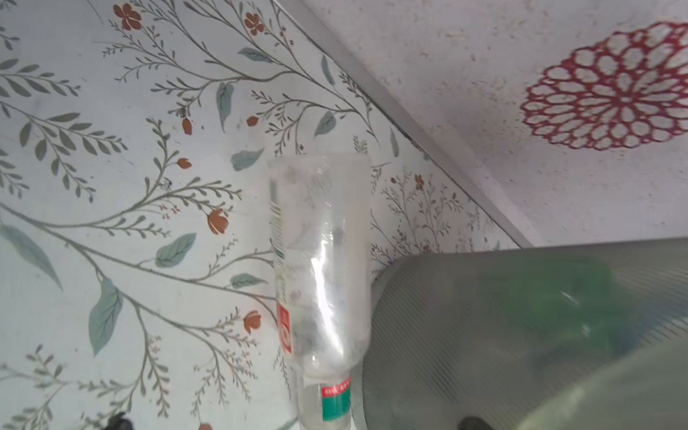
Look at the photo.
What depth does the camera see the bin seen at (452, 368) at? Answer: 25.3 centimeters
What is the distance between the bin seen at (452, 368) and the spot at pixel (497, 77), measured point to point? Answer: 28.0 centimeters
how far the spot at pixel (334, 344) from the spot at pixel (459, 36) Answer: 29.0 centimeters
